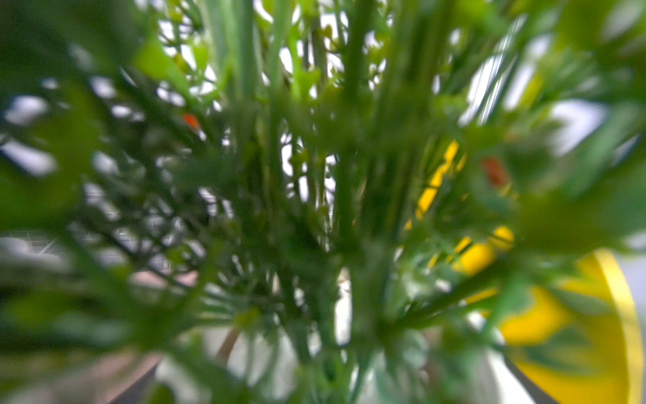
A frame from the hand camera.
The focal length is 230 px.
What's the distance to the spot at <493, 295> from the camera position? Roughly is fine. Somewhere near 7 cm.
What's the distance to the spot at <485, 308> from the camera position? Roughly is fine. Somewhere near 8 cm.
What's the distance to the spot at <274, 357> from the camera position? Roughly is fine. Somewhere near 11 cm.
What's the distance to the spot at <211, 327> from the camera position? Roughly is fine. Somewhere near 9 cm.
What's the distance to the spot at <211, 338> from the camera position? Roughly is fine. Somewhere near 8 cm.
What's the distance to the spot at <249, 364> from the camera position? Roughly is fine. Somewhere near 10 cm.
